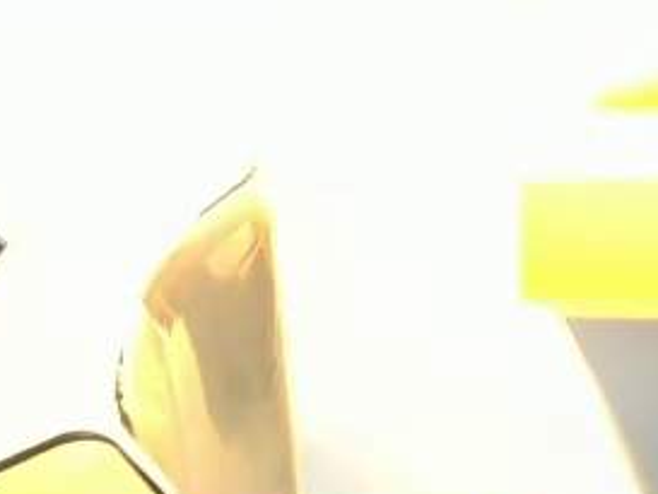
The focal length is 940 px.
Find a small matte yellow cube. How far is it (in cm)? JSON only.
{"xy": [606, 222], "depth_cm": 21.9}
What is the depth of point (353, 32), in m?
0.251
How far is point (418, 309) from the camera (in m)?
0.287
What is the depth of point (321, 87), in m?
0.260
